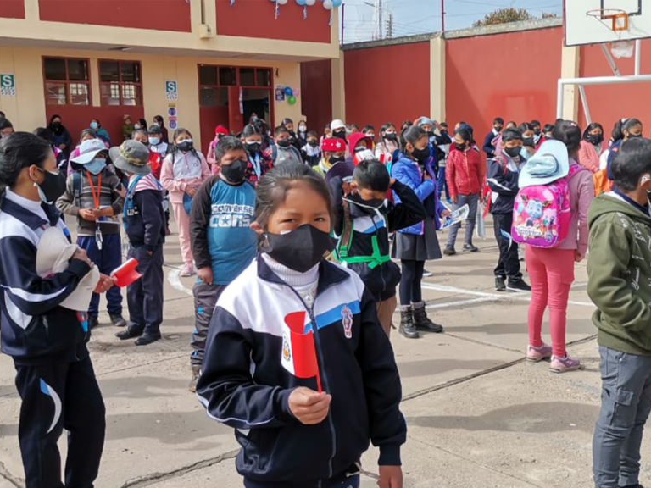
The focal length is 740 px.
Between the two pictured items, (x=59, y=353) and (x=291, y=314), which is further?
(x=59, y=353)

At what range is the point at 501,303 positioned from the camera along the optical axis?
7656 mm

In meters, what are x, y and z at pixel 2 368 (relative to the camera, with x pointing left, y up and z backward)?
(2.49, -0.97, -5.81)

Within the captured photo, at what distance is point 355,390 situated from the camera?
226 centimetres

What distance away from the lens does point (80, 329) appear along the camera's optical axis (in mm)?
3372

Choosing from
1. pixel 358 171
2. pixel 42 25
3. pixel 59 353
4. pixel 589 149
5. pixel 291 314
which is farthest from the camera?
pixel 42 25

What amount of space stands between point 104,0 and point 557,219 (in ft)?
53.6

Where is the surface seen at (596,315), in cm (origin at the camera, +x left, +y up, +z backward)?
(-132, -35, -357)

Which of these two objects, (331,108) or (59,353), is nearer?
(59,353)

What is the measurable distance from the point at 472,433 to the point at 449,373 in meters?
1.11

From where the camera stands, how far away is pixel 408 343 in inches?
249

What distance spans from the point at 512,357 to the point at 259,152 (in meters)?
3.70

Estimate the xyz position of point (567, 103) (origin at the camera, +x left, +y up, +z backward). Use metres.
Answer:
(-6.27, 3.63, -19.02)

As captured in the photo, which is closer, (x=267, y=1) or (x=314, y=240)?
(x=314, y=240)

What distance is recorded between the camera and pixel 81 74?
20.2 m

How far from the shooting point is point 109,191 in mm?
6607

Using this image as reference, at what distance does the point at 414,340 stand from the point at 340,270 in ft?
13.7

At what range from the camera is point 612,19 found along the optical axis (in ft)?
36.3

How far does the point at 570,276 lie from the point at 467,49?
57.5 ft

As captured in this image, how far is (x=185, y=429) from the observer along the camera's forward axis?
180 inches

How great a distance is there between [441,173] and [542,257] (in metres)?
10.5

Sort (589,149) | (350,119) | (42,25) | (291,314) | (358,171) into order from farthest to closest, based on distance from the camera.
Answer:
1. (350,119)
2. (42,25)
3. (589,149)
4. (358,171)
5. (291,314)

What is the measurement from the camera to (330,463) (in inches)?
86.9
